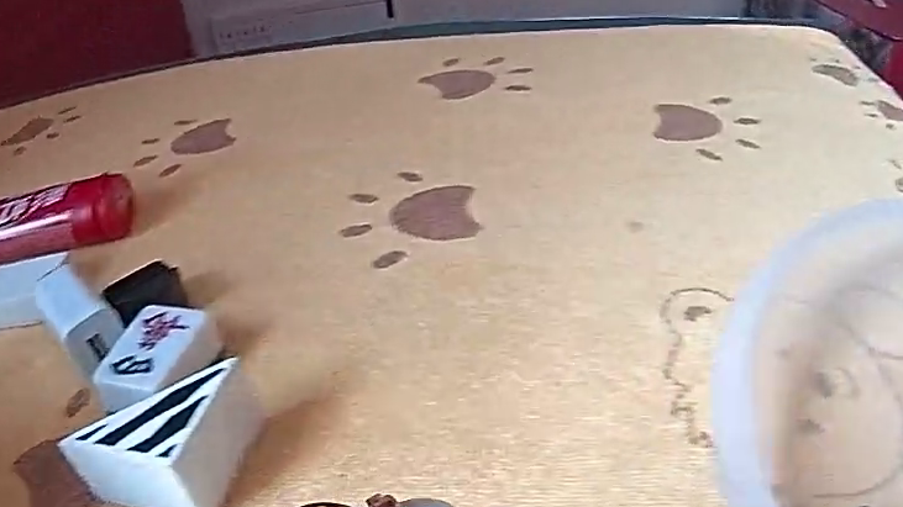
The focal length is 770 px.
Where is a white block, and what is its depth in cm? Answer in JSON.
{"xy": [169, 457], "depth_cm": 19.5}
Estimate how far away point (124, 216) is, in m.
0.338
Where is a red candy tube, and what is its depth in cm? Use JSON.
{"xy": [66, 217], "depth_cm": 32.6}
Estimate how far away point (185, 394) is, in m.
0.212
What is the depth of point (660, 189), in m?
0.304
